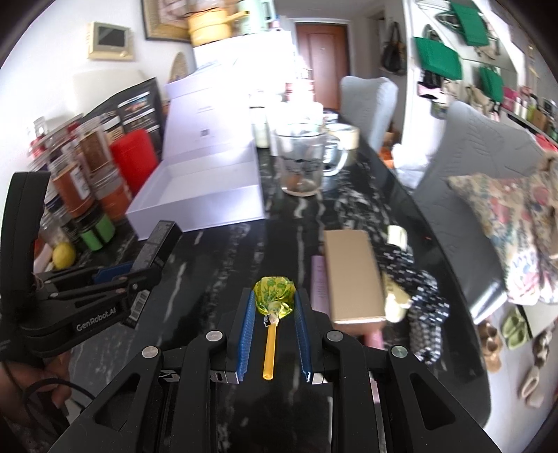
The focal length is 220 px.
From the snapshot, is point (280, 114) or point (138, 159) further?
point (280, 114)

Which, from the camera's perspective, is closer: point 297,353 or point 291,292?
point 291,292

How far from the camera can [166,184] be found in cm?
44.8

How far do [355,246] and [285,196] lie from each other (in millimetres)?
198

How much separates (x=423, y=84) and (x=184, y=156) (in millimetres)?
1954

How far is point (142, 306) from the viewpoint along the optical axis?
165 mm

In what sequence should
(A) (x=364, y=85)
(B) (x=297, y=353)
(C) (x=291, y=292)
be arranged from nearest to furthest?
(C) (x=291, y=292), (B) (x=297, y=353), (A) (x=364, y=85)

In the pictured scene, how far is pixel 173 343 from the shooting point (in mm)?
192

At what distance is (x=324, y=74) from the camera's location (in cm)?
288.1

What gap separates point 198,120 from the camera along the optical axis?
45.6 cm

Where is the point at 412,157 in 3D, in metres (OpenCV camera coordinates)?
(1.270, -0.739, 1.573)

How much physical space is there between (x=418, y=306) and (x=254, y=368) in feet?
0.538

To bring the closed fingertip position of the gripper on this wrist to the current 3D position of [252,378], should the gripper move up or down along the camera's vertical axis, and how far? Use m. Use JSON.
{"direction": "down", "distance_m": 0.090}

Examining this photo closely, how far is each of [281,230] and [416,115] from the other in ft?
6.581

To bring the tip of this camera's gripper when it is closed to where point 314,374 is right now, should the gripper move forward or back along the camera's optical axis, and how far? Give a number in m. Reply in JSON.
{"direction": "back", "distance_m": 0.068}

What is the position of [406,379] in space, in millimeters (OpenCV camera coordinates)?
(41, 44, 46)

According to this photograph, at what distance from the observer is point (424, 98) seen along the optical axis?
125.3 cm

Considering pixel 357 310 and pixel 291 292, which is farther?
pixel 357 310

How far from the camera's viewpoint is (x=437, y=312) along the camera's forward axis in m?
0.143

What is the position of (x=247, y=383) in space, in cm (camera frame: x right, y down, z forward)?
(-2.4, 13.1, 16.1)

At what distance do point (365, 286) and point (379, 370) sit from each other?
0.112 meters

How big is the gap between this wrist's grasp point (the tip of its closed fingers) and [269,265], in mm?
131

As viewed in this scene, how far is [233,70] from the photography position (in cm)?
44.4

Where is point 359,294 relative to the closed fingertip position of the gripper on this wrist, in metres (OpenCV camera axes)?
(0.067, 0.009, 0.029)

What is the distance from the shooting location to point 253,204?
309mm

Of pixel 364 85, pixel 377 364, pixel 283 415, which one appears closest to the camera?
pixel 377 364

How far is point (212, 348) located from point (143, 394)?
31mm
